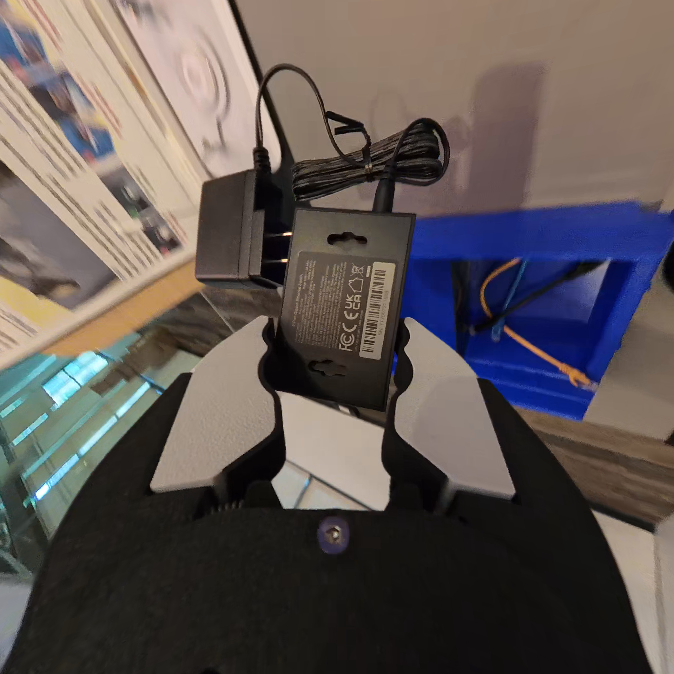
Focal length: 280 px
(1) What's the range from the camera to the spot at pixel (221, 328)?
Solution: roughly 3362 mm
(2) What's the range from the camera to the spot at pixel (317, 144)?
Solution: roughly 342 mm
(3) What's the range from the camera to the spot at pixel (167, 323)?
Solution: roughly 4502 mm
(4) What's the range from the camera to the spot at pixel (180, 323)?
Solution: roughly 4133 mm
(5) What's the range from the camera to the spot at pixel (419, 400)?
Solution: roughly 83 mm
(6) What's the range from the camera to the spot at pixel (252, 276)?
Solution: roughly 130 mm
(7) The spot at pixel (279, 100) — depth?
Solution: roughly 325 mm
